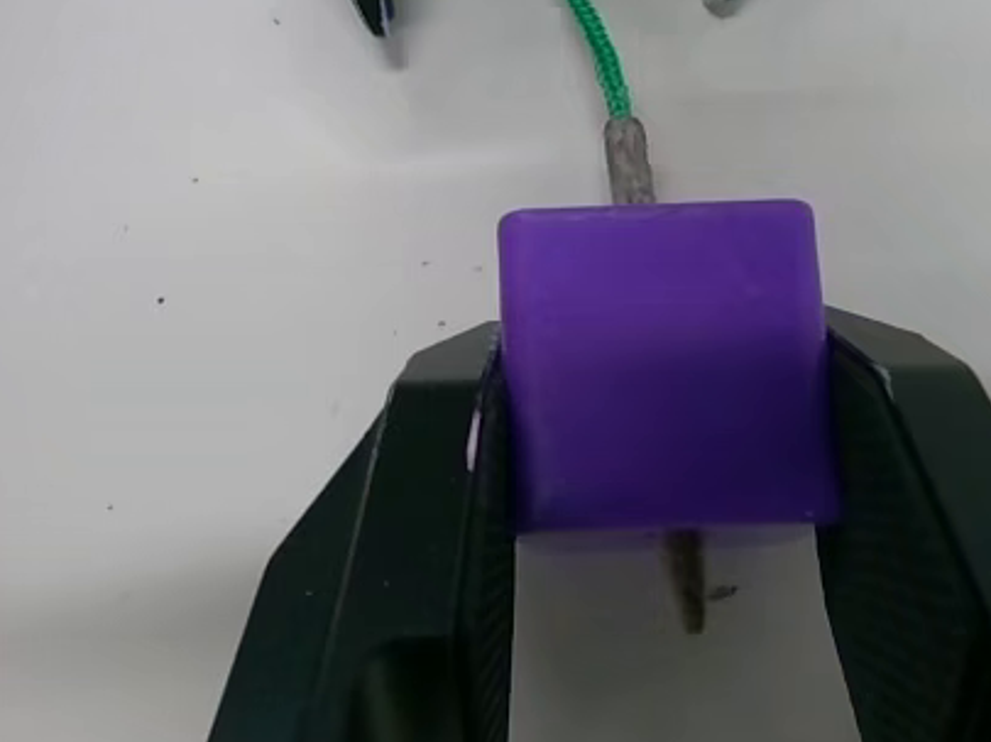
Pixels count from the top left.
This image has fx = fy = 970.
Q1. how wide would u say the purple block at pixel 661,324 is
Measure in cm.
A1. 2.7cm

